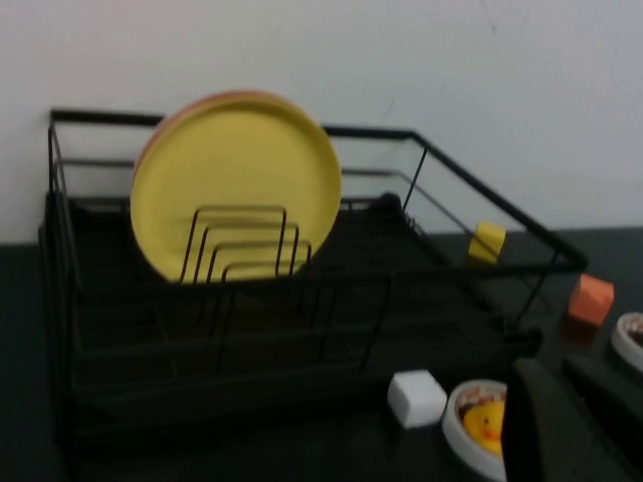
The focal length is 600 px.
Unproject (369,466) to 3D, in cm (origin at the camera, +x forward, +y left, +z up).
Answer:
(43.9, -3.7, -15.7)

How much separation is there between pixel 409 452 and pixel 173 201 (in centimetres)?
28.9

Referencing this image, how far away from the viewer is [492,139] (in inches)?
29.52

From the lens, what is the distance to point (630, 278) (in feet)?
2.67

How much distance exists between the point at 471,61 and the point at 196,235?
36.8 cm

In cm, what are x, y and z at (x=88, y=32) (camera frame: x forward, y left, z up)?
(53.3, 19.9, 18.9)

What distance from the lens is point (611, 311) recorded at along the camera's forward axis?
72.6cm

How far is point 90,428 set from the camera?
16.57 inches

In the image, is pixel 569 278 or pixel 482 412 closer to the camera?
pixel 482 412

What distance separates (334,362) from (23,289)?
0.928 feet

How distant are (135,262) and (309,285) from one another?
23.6cm

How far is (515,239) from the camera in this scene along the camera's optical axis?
84.8 cm

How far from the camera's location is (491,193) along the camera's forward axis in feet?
2.08

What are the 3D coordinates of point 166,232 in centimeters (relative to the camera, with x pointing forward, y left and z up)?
(54.3, 13.5, 1.5)

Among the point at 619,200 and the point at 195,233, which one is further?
the point at 619,200

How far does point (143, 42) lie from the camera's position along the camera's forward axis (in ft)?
1.82

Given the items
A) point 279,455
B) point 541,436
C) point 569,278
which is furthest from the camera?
point 569,278

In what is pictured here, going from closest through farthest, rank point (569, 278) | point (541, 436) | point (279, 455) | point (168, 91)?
point (541, 436) < point (279, 455) < point (168, 91) < point (569, 278)

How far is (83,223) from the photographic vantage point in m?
0.63

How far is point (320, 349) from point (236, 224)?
14.1 cm

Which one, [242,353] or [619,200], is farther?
[619,200]

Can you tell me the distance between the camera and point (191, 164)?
0.53m

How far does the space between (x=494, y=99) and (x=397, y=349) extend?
0.34 meters
